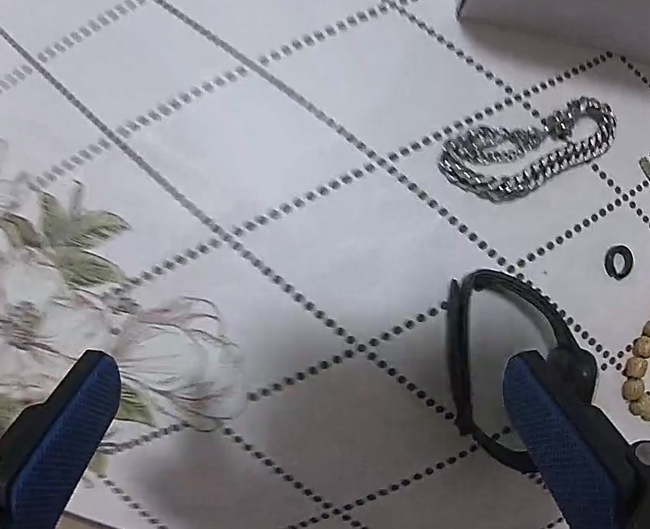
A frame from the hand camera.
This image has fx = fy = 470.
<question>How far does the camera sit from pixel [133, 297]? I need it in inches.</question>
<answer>Close to 6.6 in.</answer>
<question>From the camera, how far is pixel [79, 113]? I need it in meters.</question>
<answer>Estimated at 0.169 m.</answer>
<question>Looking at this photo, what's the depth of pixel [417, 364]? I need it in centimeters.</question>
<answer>16.7 cm, roughly.</answer>
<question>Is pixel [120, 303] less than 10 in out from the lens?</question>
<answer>yes</answer>
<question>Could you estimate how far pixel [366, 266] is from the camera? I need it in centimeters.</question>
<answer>16.7 cm.</answer>
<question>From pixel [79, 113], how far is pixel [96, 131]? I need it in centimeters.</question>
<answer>About 1.3 cm.</answer>
